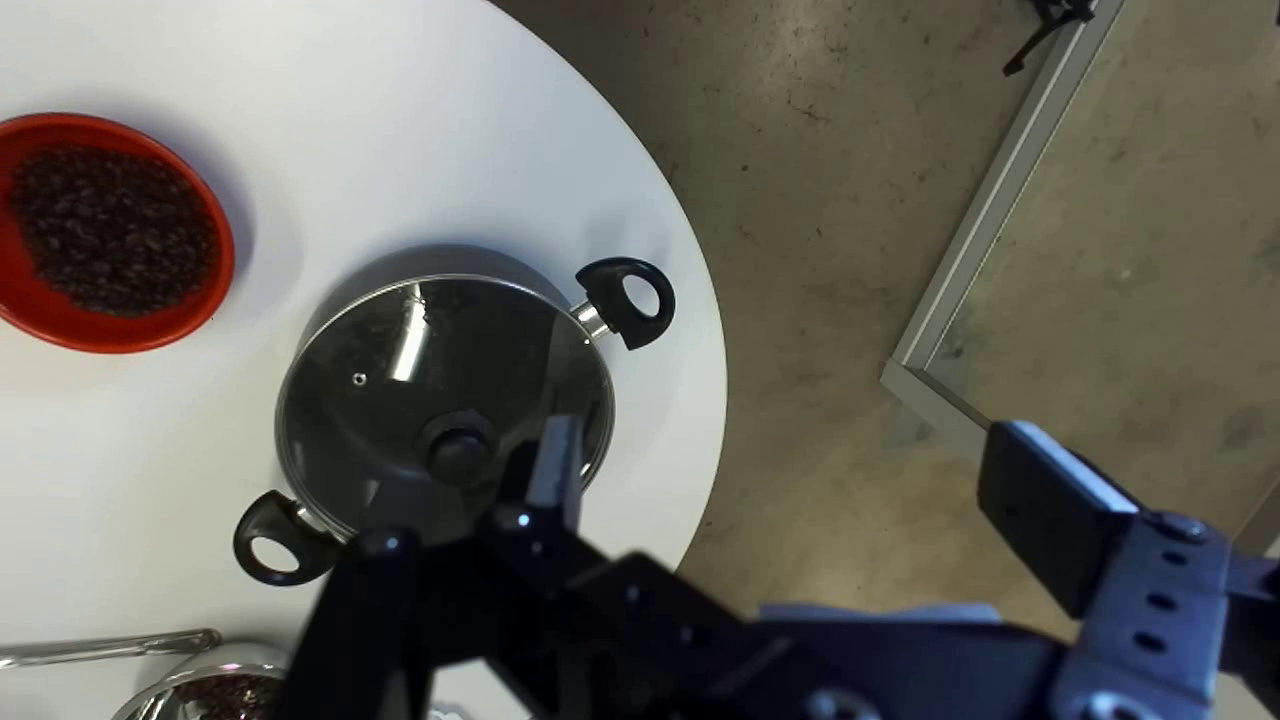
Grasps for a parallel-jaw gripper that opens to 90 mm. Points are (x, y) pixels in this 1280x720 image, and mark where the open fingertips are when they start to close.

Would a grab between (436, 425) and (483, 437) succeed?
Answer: No

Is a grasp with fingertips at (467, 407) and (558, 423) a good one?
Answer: No

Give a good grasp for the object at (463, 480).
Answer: [[402, 447], [510, 429]]

